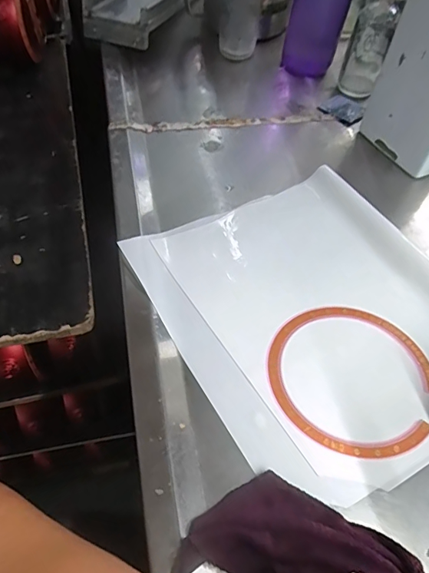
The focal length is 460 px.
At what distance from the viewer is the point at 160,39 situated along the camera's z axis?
0.75 metres

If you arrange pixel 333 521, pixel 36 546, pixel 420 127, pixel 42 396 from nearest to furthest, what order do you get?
pixel 36 546 < pixel 333 521 < pixel 420 127 < pixel 42 396

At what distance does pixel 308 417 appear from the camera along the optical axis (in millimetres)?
367

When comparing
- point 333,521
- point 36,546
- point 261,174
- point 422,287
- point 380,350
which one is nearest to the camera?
point 36,546

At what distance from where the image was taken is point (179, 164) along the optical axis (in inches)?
23.08

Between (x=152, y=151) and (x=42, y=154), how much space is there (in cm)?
16.1

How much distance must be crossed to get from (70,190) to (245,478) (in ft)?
1.34

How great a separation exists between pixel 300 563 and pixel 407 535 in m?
0.09

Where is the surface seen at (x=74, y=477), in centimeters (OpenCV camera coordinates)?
(-27.1, 37.1, 83.4)

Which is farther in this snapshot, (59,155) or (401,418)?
(59,155)

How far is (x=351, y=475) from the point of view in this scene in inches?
13.33

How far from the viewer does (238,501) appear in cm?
31.5

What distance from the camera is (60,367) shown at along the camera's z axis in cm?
54.2

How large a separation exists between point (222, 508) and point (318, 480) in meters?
0.08

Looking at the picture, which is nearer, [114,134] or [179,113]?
[114,134]

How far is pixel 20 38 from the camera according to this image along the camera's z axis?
0.68 metres

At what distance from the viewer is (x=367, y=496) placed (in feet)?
1.08

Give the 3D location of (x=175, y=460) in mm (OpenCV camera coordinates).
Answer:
(-30, 130, 328)

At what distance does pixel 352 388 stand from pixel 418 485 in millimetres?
85

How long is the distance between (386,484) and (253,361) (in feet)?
0.45

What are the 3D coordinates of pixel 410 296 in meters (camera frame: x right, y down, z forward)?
(0.184, 0.012, 0.449)

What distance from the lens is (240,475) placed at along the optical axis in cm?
33.0

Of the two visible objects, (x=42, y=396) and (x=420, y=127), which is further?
(x=42, y=396)
